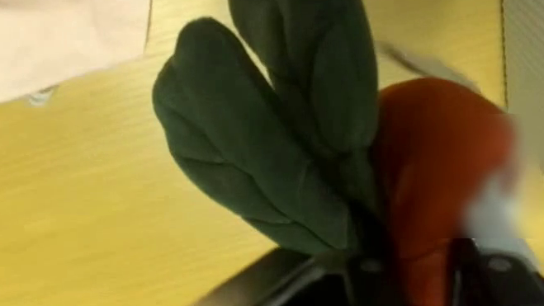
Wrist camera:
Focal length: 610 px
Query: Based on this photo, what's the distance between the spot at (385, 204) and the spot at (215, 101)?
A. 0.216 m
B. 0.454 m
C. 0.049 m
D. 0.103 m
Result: C
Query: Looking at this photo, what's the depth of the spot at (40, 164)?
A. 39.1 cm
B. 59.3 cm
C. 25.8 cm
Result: A
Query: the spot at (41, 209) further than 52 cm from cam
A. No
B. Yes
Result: A
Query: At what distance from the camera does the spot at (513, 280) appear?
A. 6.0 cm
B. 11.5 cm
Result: B
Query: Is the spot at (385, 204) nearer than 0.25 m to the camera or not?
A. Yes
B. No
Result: A
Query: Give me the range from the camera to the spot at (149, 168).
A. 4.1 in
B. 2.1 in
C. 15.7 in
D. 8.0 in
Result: C
